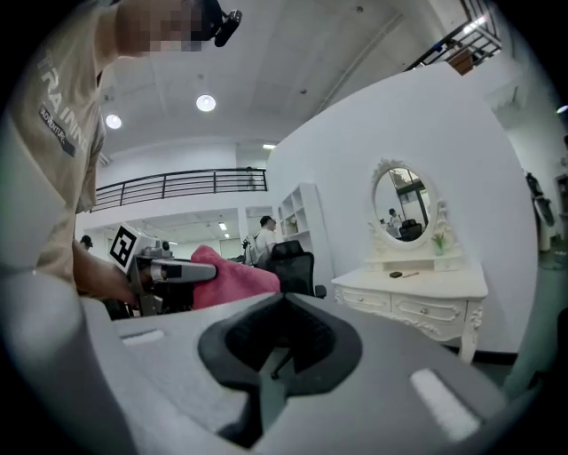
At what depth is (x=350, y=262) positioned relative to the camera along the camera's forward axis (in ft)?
4.67

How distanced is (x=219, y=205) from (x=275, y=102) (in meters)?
4.11

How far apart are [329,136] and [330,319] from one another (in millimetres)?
1895

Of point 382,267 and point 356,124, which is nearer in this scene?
point 382,267

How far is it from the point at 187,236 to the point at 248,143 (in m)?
4.65

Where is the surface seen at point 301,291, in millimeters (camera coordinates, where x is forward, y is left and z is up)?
(1303, -170, -667)

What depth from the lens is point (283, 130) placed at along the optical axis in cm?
448.2

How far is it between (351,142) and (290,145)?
152.7 centimetres

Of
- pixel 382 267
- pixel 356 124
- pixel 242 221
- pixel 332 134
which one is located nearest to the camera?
pixel 382 267

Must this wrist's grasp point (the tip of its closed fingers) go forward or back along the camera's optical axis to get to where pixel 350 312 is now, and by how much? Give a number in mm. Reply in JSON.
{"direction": "back", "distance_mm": 40}

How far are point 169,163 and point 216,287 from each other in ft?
16.72

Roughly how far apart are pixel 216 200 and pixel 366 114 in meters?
3.69

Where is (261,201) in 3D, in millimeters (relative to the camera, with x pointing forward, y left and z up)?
(3858, 691, 747)

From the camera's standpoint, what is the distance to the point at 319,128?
157.9 centimetres

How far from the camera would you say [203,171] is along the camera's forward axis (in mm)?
3506

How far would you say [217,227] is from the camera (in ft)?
16.26

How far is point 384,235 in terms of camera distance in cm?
98.3

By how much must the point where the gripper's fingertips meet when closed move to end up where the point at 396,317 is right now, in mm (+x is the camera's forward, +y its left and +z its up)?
(449, -659, -480)

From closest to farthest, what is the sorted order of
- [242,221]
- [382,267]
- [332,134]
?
[382,267] → [332,134] → [242,221]

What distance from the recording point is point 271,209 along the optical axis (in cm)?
422.2

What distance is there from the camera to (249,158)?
14.384 feet

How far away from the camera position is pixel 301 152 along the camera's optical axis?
2.09m

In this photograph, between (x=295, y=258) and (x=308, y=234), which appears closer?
(x=295, y=258)

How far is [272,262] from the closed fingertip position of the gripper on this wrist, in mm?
1433

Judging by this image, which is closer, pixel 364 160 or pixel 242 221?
pixel 364 160

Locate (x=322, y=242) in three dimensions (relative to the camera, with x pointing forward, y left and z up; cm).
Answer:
(173.9, -50.3, -20.6)

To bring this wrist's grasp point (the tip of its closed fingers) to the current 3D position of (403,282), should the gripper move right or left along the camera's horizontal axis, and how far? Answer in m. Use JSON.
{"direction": "right", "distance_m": 0.718}
